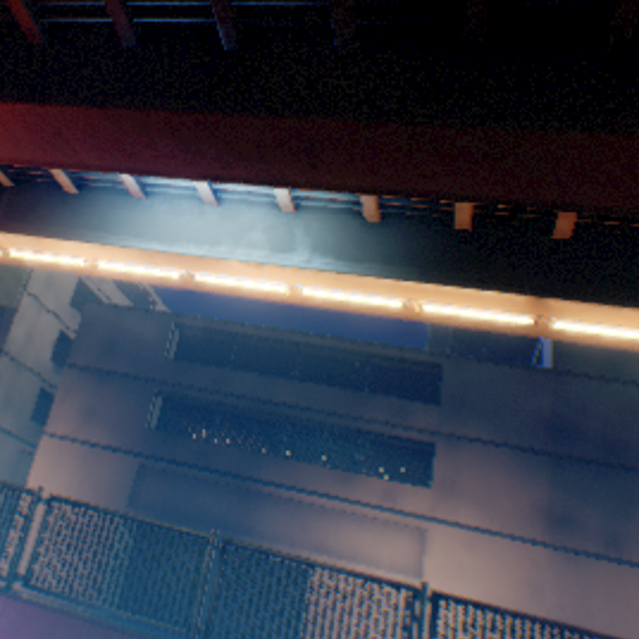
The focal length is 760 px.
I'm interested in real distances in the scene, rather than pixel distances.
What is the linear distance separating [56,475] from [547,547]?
18400 millimetres

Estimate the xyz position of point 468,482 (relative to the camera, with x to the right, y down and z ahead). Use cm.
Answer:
(499, 547, 2994)

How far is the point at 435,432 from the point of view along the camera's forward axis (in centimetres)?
3063

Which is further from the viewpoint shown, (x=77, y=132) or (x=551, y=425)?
(x=551, y=425)

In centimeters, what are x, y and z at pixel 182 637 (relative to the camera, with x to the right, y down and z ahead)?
(-510, 1097, 2901)

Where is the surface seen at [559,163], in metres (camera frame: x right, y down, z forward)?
(3.17, -2.19, 10.79)

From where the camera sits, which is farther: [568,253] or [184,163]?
[568,253]

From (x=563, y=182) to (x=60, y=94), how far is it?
7674 mm

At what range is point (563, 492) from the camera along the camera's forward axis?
29526mm

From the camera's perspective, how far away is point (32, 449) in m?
37.5

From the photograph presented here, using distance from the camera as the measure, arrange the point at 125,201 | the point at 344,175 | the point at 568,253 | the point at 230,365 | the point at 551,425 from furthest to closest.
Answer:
the point at 230,365 > the point at 551,425 > the point at 125,201 > the point at 568,253 > the point at 344,175

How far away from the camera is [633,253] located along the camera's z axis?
15203 mm

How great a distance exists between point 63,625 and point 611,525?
2339 centimetres

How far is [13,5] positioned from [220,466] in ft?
74.1

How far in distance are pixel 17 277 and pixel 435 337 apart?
39294 mm

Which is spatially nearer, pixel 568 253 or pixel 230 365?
pixel 568 253

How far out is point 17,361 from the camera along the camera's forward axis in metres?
34.8

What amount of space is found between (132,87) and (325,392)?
21.5 metres

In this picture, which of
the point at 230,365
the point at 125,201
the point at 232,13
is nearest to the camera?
the point at 232,13

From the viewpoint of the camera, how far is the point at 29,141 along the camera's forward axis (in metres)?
12.6

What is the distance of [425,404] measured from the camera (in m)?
31.0

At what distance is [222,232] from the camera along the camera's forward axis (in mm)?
16346

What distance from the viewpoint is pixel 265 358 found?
33421mm
